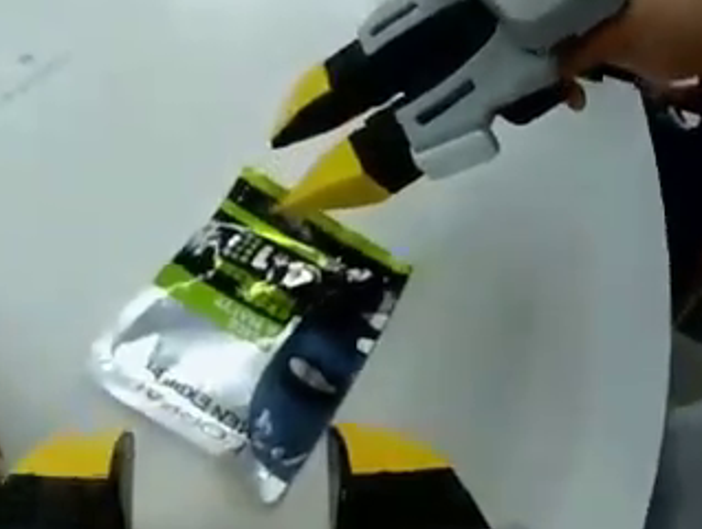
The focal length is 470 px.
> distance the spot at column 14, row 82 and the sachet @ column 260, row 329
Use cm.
30.6
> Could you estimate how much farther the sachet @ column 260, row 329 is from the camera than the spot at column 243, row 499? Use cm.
4.8
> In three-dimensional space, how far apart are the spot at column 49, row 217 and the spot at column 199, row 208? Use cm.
9.5
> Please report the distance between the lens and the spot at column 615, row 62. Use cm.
14.4
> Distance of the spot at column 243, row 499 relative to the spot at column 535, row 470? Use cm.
15.8
